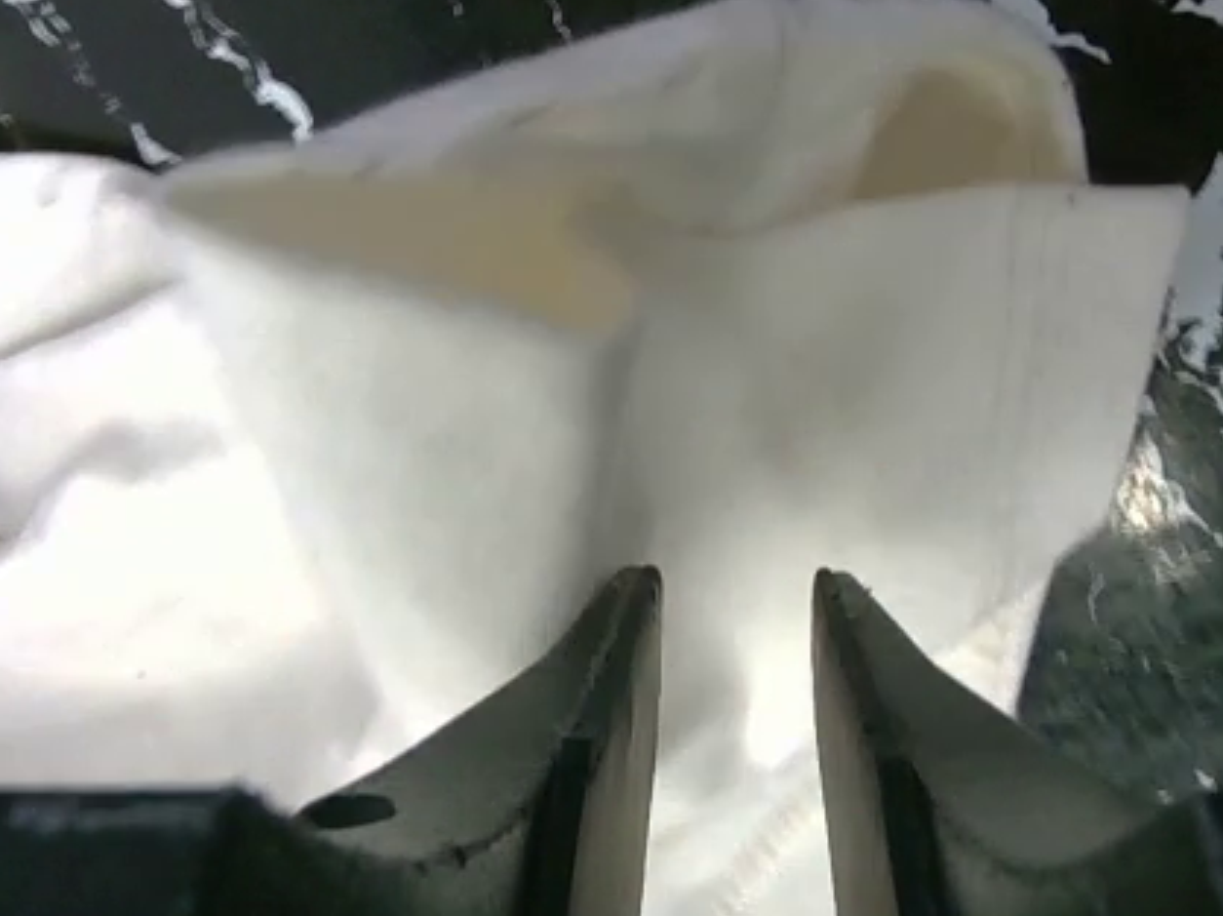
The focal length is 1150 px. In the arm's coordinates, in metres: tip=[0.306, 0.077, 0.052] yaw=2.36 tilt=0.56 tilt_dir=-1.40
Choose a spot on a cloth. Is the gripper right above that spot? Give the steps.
Cloth: at (744, 294)
Going straight down, the gripper lands at: (865, 431)
Offset right in the image: about -0.007 m
Offset up in the image: about 0.034 m
Image right, in the arm's axes = (cos(yaw), sin(yaw)) = (cos(2.36), sin(2.36)) = (-0.710, 0.704)
Image up, in the arm's axes = (-sin(yaw), cos(yaw)) = (-0.704, -0.710)
Move = offset right * image right + offset up * image up = -0.007 * (-0.710, 0.704) + 0.034 * (-0.704, -0.710) = (-0.019, -0.029) m
Goal = tip + move = (0.306, 0.077) + (-0.019, -0.029) = (0.287, 0.048) m
Length of the move = sqrt((-0.019)^2 + (-0.029)^2) = 0.035 m
Lined up (within 0.02 m)? 0.035 >= 0.02, so no
